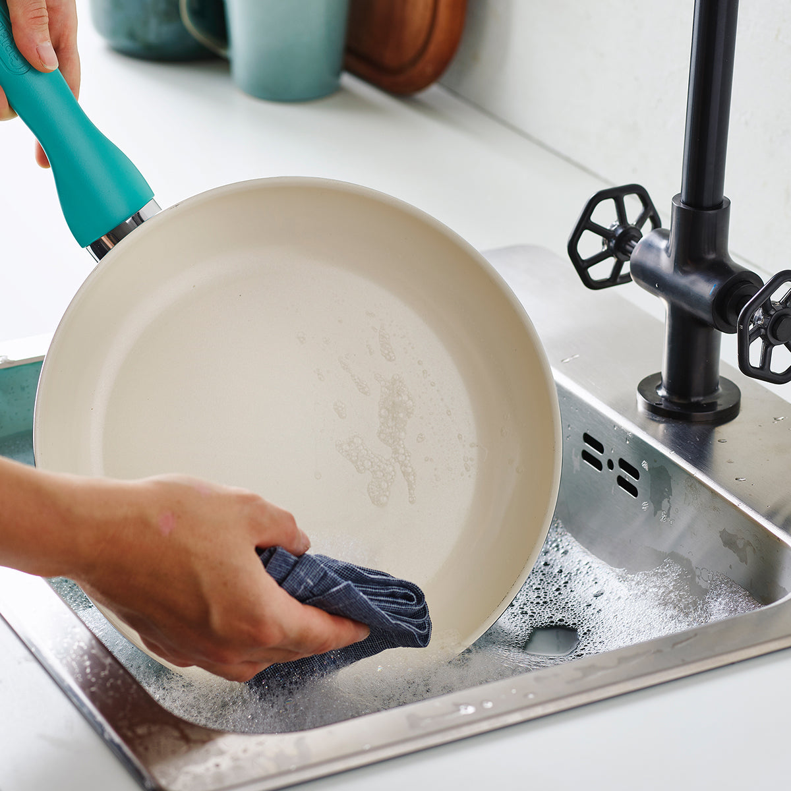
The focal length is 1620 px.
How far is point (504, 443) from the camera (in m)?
0.890
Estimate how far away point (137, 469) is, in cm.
83.9
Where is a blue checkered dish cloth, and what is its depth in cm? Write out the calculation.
Location: (347, 600)
Edge pixels: (266, 570), (430, 622)
Apparent span = sqrt((430 - 266)^2 + (622 - 570)^2) = 172 px
Actual span: about 8.2 cm
Depth = focal length * actual span / apparent span = 1620 * 8.2 / 172 = 77.2 cm
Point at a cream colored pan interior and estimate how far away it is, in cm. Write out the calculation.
Location: (323, 384)
Edge pixels: (86, 281), (556, 487)
Apparent span = sqrt((556 - 86)^2 + (487 - 281)^2) = 513 px
Actual span: about 27.8 cm
Depth = focal length * actual span / apparent span = 1620 * 27.8 / 513 = 87.8 cm
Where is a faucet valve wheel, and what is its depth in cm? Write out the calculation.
Location: (612, 234)
Edge pixels: (585, 283), (639, 184)
Apparent span = sqrt((639 - 585)^2 + (283 - 184)^2) = 113 px
Actual span: about 6.6 cm
Depth = focal length * actual span / apparent span = 1620 * 6.6 / 113 = 94.6 cm
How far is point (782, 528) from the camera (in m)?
0.850
